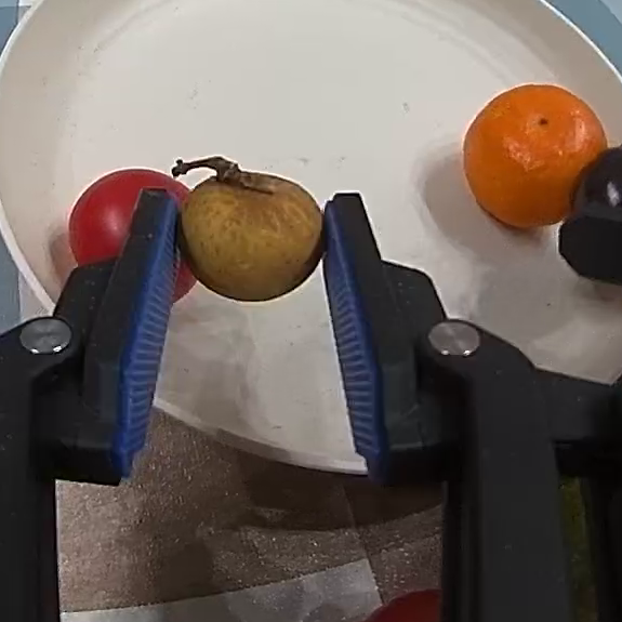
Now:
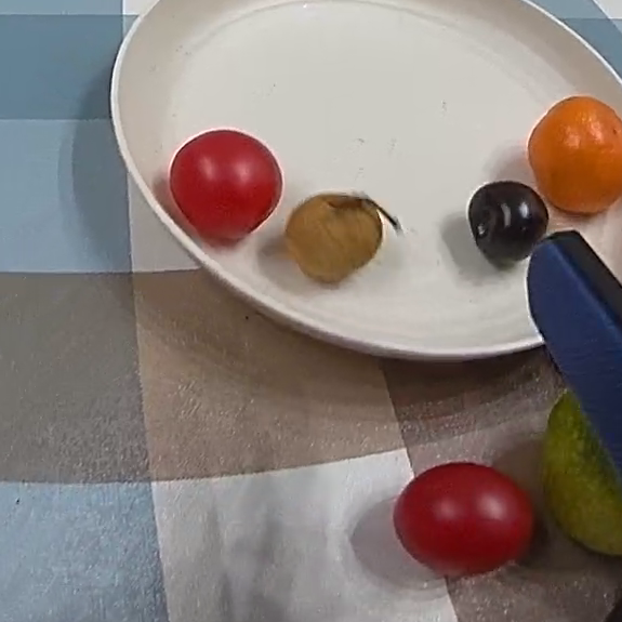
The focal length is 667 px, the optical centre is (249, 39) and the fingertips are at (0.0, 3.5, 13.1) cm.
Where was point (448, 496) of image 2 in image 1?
out of view
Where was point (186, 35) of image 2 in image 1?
[88, 31]
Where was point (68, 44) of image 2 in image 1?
out of view
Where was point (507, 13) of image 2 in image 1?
out of view
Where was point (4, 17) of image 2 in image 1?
out of view
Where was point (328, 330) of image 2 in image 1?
[265, 437]
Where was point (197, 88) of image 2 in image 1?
[101, 97]
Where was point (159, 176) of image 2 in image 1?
[45, 224]
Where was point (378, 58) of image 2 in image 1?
[321, 49]
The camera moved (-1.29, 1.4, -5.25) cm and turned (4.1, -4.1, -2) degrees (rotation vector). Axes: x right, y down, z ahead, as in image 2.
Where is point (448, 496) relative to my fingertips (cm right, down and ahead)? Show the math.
In image 1: out of view, so can't triangulate
Estimated depth ≈ 12.8 cm
Right of the camera ≈ 4.8 cm
Down from the camera ≈ 11.1 cm
From the fingertips = (right, down, depth) − fingertips = (4.8, 11.1, 12.8) − (0.0, 3.5, 13.1) = (4.8, 7.6, -0.3) cm
Between the fingers? no
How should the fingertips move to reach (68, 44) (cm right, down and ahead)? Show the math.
In image 1: out of view, so can't triangulate
Estimated depth ≈ 29.1 cm
Right of the camera ≈ -8.1 cm
Down from the camera ≈ 0.3 cm
From the fingertips = (right, down, depth) − fingertips = (-8.1, 0.3, 29.1) − (0.0, 3.5, 13.1) = (-8.1, -3.2, 16.0) cm
Between the fingers? no
